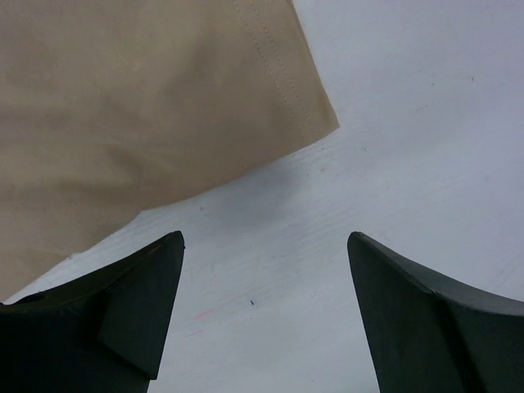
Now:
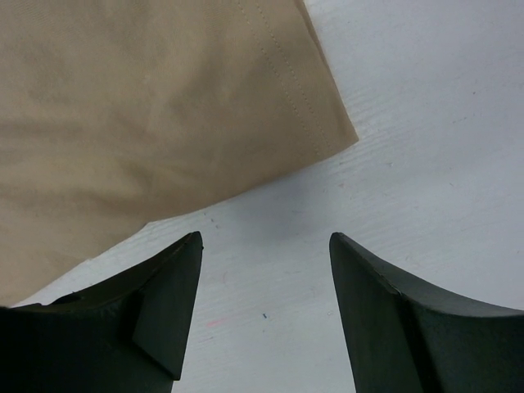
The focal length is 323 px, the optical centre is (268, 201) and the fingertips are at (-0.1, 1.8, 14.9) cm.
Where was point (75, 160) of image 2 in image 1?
[61, 149]
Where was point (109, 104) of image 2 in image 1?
[97, 91]
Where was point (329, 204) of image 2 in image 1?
[312, 188]
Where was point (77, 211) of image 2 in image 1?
[64, 203]
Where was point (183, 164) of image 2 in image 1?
[175, 152]
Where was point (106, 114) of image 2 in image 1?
[94, 101]
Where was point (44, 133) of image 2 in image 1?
[27, 120]
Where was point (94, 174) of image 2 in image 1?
[82, 164]
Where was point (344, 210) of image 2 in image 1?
[325, 193]
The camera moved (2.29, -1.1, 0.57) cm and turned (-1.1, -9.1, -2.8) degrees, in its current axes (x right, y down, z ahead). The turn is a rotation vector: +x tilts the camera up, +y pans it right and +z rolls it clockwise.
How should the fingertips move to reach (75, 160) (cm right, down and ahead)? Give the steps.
In image 1: (61, 149)
Lens distortion: small
Corrected for the turn = (61, 149) rotated by (1.1, 9.1, 2.8) degrees = (129, 139)
Shift in x = 129 - 75 = 54 px
Pixels from centre = 129 - 268 = -139 px
Depth = (focal length × move right - pixels from centre × move ahead) / shift = (323 × 2.29 - (-139) × 0.57) / 54 = (739.67 - (-79.23)) / 54 = 818.9 / 54 = 15.2 cm
Right of the camera = (x - centre x) × depth / focal length = (75 - 268) × 15.2 / 323 = -9.1 cm
Down from the camera = (y - centre y) × depth / focal length = (160 - 201) × 15.2 / 323 = -1.9 cm
Offset = (right, down, depth) - fingertips = (-9.1, -1.9, 15.2) - (-0.1, 1.8, 14.9) = (-9.0, -3.7, 0.3) cm
Between the fingers? no
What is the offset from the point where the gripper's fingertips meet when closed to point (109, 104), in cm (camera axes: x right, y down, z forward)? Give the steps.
In image 1: (97, 91)
Lens distortion: small
Corrected for the turn = (97, 91) rotated by (1.1, 9.1, 2.8) degrees = (162, 85)
Shift in x = 162 - 109 = 53 px
Pixels from centre = 162 - 268 = -106 px
Depth = (focal length × move right - pixels from centre × move ahead) / shift = (323 × 2.29 - (-106) × 0.57) / 53 = (739.67 - (-60.42)) / 53 = 800.09 / 53 = 15.1 cm
Right of the camera = (x - centre x) × depth / focal length = (109 - 268) × 15.1 / 323 = -7.4 cm
Down from the camera = (y - centre y) × depth / focal length = (104 - 201) × 15.1 / 323 = -4.5 cm
Offset = (right, down, depth) - fingertips = (-7.4, -4.5, 15.1) - (-0.1, 1.8, 14.9) = (-7.3, -6.3, 0.2) cm
Between the fingers? no
